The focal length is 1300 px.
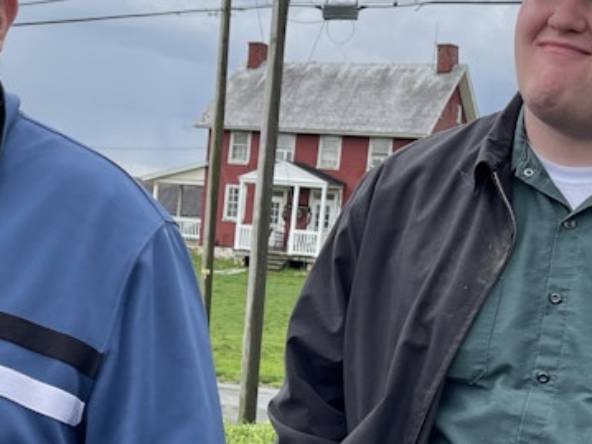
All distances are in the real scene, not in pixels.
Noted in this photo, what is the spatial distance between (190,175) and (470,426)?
5791cm

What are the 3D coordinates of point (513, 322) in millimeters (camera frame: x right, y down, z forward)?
(496, 232, 3036)

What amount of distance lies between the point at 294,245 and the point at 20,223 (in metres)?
48.7

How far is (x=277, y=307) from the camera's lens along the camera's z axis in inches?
1413

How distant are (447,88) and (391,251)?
165 feet

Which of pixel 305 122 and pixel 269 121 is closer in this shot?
pixel 269 121

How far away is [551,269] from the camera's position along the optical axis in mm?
3067

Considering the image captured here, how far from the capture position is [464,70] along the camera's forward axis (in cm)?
5411

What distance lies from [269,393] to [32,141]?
65.3ft

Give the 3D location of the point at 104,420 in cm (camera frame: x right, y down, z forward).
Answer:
(-33, 34, 220)

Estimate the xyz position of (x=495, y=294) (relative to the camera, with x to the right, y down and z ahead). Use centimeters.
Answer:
(46, 17, 307)

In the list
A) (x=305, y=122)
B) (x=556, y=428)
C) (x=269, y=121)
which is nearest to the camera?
(x=556, y=428)

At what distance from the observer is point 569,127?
3091 mm

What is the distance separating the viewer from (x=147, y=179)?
206 feet

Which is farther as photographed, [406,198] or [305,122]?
[305,122]

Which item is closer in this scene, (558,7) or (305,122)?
(558,7)

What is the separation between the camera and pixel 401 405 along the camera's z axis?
9.99 feet

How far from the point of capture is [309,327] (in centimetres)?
339

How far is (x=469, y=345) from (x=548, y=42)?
2.34 ft

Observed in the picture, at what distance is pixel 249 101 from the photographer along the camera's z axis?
5370cm

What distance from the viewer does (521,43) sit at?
314 cm

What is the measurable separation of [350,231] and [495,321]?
54 cm

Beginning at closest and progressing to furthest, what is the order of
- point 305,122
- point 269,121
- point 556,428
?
1. point 556,428
2. point 269,121
3. point 305,122
